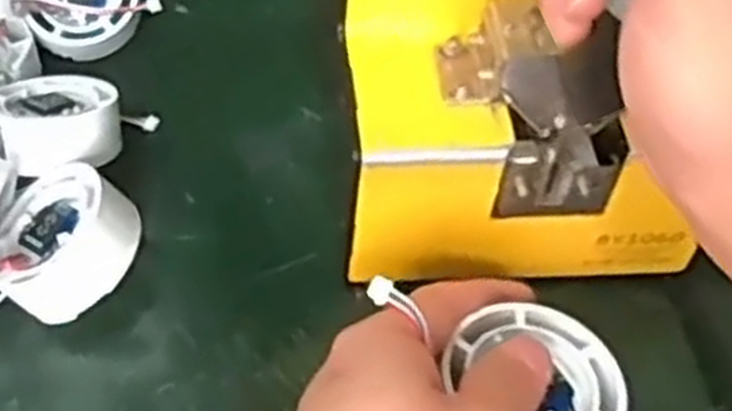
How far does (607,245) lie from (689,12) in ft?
0.52

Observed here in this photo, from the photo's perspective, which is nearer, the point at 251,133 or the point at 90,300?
the point at 90,300

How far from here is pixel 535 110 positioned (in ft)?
1.07

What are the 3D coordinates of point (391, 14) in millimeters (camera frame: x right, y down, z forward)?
(8, -64, 336)

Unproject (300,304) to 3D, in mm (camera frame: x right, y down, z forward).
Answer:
(-25, 36, 369)

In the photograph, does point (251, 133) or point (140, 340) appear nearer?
point (140, 340)

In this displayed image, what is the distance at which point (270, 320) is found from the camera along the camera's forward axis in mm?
362

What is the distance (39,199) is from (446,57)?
15.8cm

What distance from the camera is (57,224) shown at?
34.7cm

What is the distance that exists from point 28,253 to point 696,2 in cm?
24.0

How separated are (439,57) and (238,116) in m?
0.11

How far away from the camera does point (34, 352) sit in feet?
1.18

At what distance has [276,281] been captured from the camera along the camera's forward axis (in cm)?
37.4

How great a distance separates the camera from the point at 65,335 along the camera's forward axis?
1.183 ft

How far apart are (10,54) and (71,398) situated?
0.16 m

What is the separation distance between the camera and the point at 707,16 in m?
0.22

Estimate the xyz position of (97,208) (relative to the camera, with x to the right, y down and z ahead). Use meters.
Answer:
(-0.094, 0.002, 0.340)

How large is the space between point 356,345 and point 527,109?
95 millimetres

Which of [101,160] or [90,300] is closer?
[90,300]

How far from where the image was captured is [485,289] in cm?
34.5

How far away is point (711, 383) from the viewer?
1.217 ft
